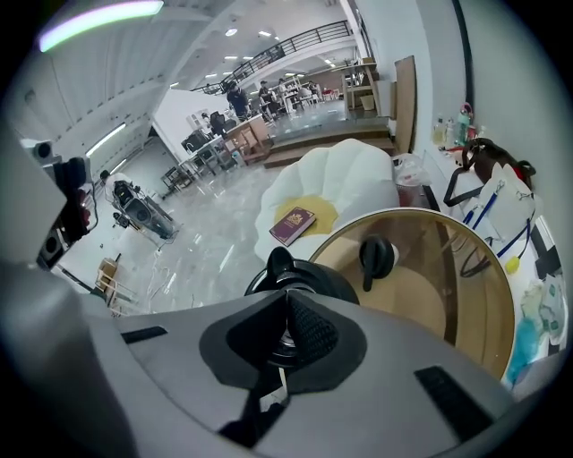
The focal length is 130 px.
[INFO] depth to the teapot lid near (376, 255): 0.23 meters
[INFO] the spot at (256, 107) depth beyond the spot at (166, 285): 1.72 meters
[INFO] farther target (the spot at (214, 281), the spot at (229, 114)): the spot at (229, 114)
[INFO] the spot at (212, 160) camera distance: 3.25 meters
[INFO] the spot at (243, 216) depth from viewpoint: 1.47 meters
